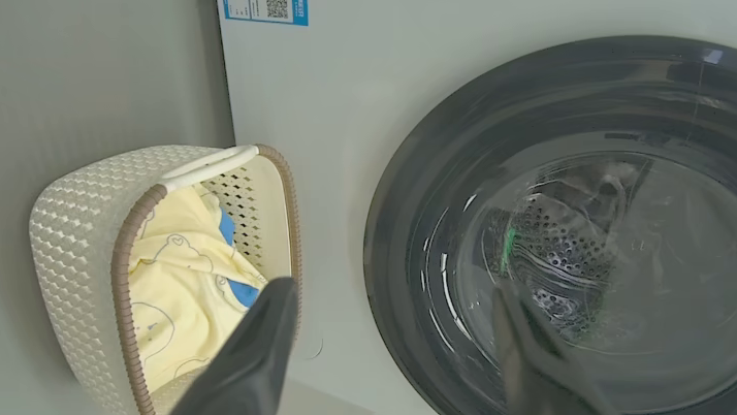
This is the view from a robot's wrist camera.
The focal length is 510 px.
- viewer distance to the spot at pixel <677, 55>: 35.4 centimeters
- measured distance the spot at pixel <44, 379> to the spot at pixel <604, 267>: 53.8 centimeters
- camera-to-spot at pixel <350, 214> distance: 55.8 centimeters
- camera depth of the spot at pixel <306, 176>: 56.2 centimeters
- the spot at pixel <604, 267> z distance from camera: 50.9 centimeters
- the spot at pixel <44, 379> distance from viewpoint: 45.7 centimeters
